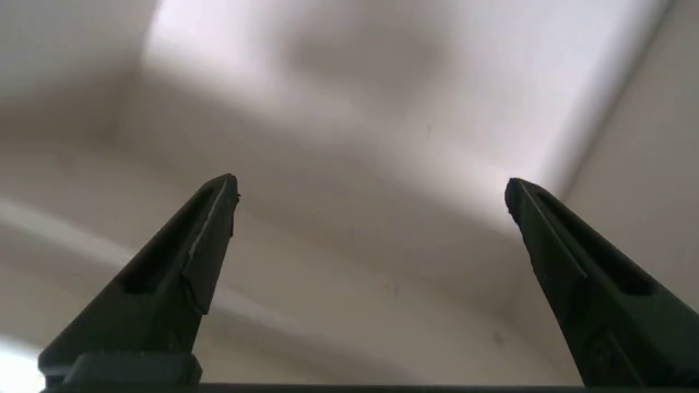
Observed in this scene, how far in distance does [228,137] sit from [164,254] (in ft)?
0.653

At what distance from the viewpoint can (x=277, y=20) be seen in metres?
0.256

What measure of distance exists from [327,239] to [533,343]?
0.166 metres

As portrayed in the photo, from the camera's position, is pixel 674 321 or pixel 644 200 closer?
pixel 674 321

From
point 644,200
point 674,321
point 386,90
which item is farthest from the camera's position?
point 386,90

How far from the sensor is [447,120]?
27.0 centimetres

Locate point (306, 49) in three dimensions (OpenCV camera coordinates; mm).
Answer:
(-30, -106, 261)

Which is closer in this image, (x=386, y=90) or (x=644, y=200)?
(x=644, y=200)

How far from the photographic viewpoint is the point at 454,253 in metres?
0.296

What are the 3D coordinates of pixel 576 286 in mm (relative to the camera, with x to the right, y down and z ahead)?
(59, 24, 91)

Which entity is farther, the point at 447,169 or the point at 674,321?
the point at 447,169

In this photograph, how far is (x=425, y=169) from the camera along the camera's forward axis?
280mm

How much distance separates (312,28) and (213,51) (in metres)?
0.074

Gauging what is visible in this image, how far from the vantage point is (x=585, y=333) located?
8.9 cm

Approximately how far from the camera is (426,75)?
262 millimetres

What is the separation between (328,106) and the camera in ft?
0.889

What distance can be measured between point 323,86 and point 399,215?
0.116 meters

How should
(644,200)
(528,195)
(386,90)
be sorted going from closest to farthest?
1. (528,195)
2. (644,200)
3. (386,90)

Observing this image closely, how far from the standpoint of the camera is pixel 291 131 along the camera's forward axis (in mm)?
276

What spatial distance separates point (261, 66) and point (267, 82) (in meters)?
0.012

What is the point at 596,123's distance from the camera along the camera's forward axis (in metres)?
0.249

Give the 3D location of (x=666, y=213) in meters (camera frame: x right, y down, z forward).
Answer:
(0.165, 0.010, 0.183)

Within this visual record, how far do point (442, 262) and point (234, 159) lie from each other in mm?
189
